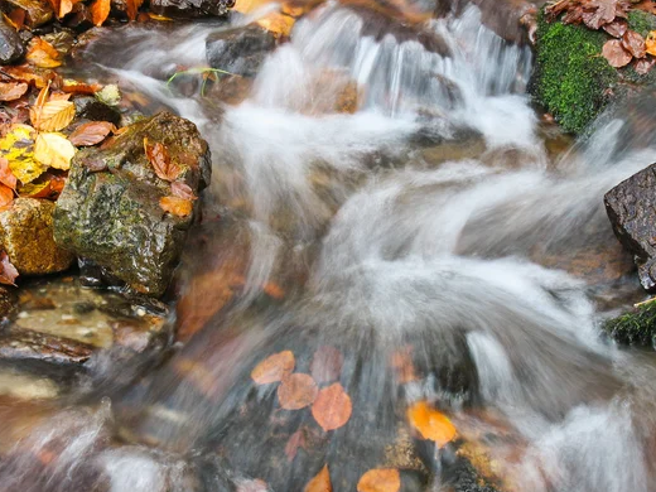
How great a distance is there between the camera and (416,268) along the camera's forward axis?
13.1 ft

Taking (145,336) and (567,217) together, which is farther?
(567,217)

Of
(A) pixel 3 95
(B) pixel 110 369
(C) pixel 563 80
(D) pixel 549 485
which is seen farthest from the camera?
(C) pixel 563 80

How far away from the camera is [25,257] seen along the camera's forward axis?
3450mm

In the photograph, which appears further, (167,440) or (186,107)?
(186,107)

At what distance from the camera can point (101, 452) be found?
2.83 metres

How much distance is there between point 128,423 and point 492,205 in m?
2.89

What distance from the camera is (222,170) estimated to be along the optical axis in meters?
4.43

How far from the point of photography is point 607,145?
4614 mm

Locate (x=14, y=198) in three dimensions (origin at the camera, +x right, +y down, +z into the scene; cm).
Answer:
(-185, -28, 350)

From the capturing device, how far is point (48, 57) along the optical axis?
5048 millimetres

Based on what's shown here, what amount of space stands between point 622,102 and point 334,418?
340 cm

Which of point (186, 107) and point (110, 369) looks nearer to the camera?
point (110, 369)

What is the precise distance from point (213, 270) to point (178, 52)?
2738 mm

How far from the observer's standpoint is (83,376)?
3187 mm

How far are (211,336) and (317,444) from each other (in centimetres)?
96

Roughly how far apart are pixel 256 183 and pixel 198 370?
1.68m

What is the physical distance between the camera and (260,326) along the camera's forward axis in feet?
11.5

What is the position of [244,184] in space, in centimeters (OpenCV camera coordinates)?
(-63, -46, 443)

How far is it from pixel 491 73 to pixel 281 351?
348 cm

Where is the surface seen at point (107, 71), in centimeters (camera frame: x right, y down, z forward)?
(-192, -152, 515)

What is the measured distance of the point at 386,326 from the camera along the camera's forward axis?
344 cm

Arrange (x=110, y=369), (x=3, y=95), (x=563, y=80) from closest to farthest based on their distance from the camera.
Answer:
(x=110, y=369), (x=3, y=95), (x=563, y=80)
